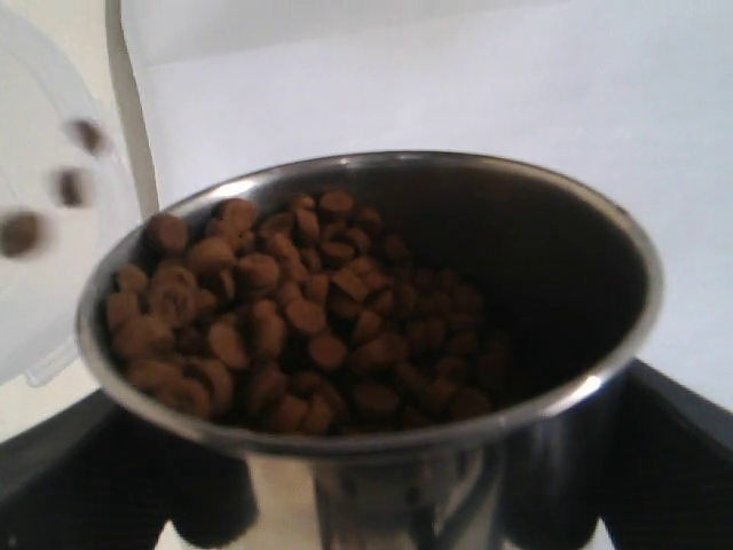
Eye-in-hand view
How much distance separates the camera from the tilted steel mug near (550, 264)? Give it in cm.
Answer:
11.9 centimeters
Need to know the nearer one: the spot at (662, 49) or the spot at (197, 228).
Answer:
the spot at (197, 228)
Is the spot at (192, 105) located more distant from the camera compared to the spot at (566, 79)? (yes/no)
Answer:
yes
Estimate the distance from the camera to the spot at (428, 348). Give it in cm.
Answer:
11.0 centimeters
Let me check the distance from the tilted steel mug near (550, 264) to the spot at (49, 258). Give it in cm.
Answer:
31.2 centimeters
